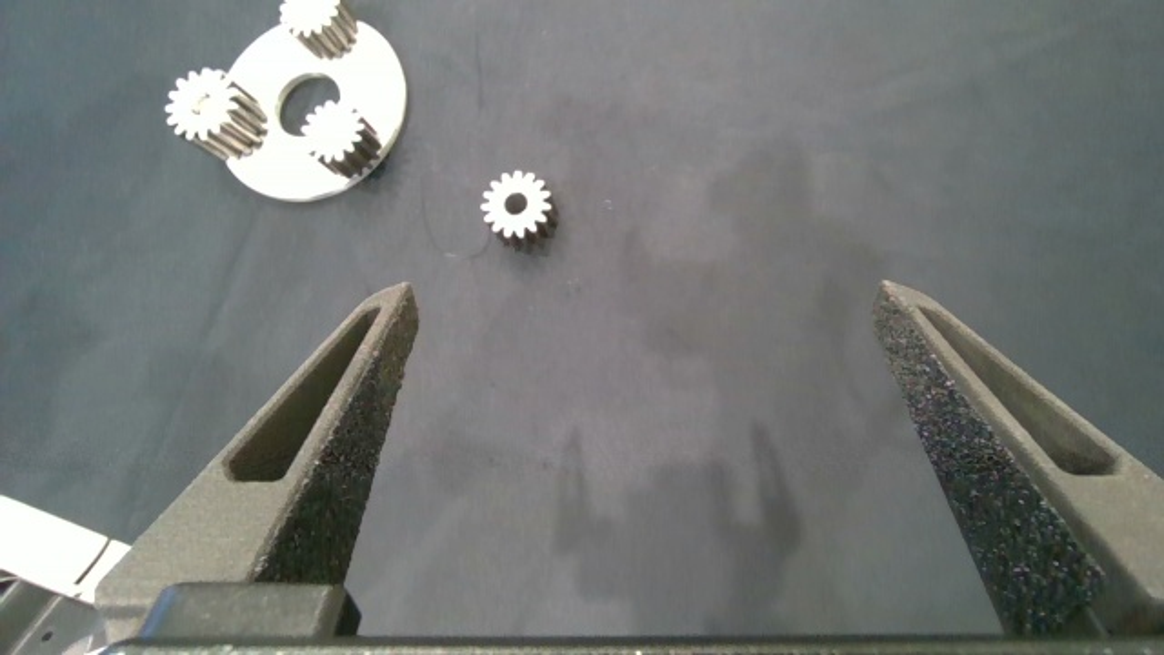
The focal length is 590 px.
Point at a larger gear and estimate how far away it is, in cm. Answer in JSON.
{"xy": [215, 111], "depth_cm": 37.2}
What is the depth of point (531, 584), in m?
0.330
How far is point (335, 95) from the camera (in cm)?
40.8
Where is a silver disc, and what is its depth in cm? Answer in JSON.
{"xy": [373, 91], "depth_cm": 39.7}
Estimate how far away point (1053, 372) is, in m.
0.315
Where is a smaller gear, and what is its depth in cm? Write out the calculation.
Position in the image: (515, 206)
Endpoints: (502, 177), (534, 241)
Span in pixels = √((534 - 502)² + (241 - 177)²) = 72 px
Real span ≈ 4.2 cm
Distance = focal length × real span / span in pixels = 590 × 4.2 / 72 = 34.4 cm
